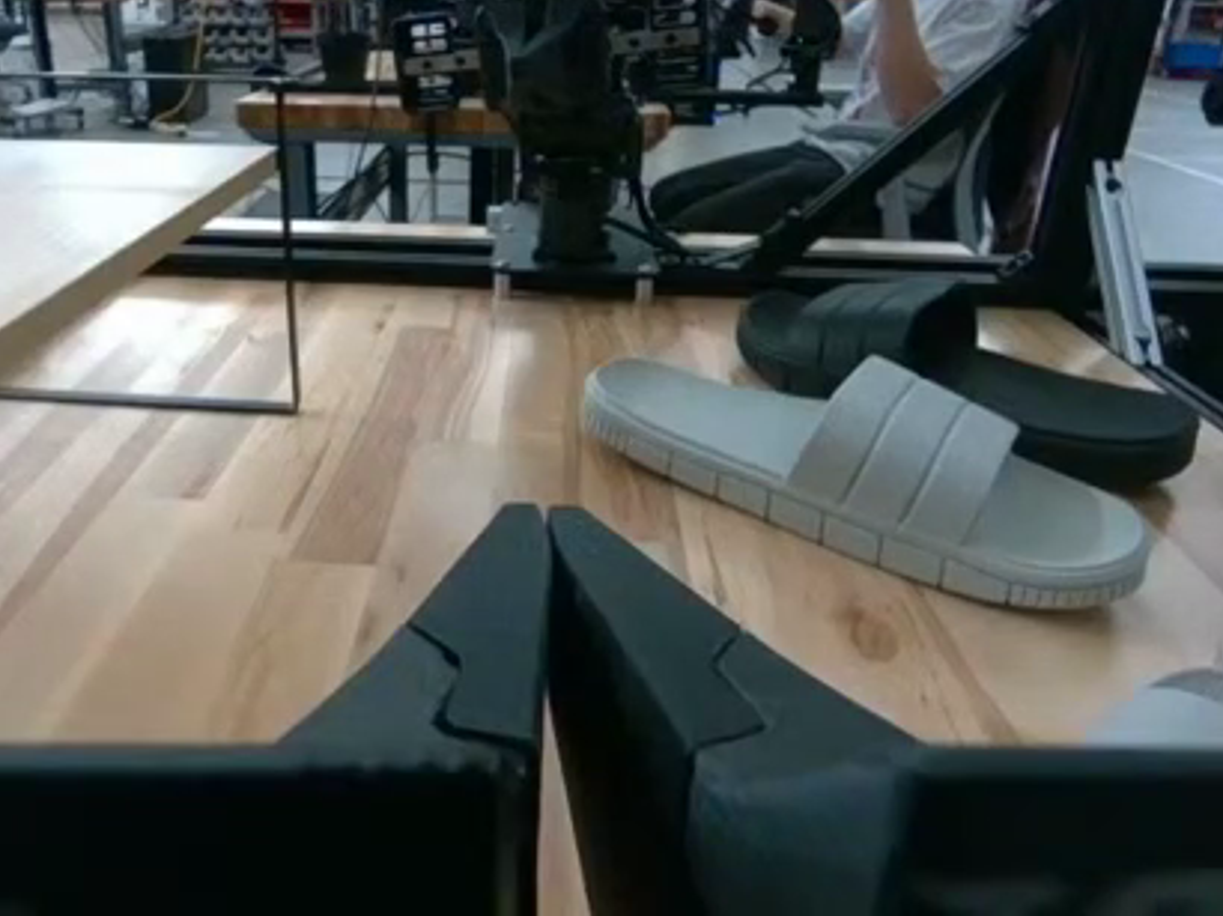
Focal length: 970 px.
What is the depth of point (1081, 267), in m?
0.705
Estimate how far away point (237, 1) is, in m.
4.769
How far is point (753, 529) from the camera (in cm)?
44.5
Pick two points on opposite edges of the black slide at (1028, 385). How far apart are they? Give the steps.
Actual size ~ 25.2 cm
Edge pixels: (748, 302), (1194, 434)
Size in the image = sqrt((1194 - 748)**2 + (434 - 302)**2) = 465 px
